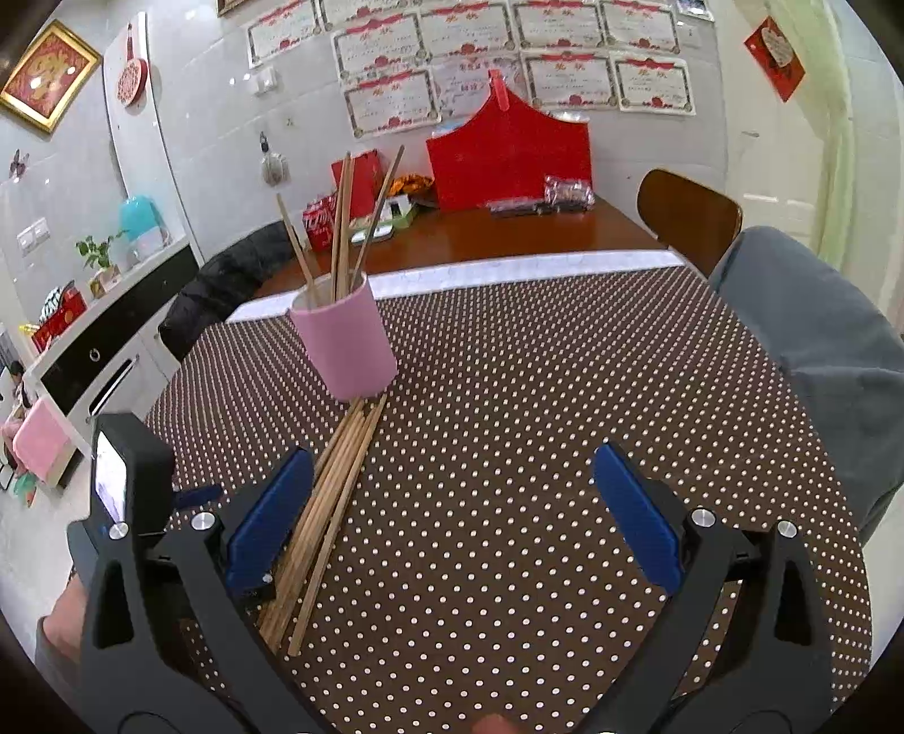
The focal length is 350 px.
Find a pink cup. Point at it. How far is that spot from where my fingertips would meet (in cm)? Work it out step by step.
Where the fingertips would meet: at (456, 444), depth ≈ 12.9 cm
Pink cup: at (343, 335), depth ≈ 30.0 cm
Forward = object depth - fingertip depth = 30.0 - 12.9 = 17.1 cm
Right of the fingertips ≈ -9.9 cm
Down from the fingertips ≈ -4.8 cm
Straight-line distance = √(forward² + right² + down²) = √(17.1² + (-9.9)² + (-4.8)²) = 20.3 cm
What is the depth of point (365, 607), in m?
0.18
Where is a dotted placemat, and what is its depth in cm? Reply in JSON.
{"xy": [485, 582], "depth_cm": 18.3}
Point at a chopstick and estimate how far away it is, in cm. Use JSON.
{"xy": [365, 245], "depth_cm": 31.4}
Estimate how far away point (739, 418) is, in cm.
22.4
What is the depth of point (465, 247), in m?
0.63
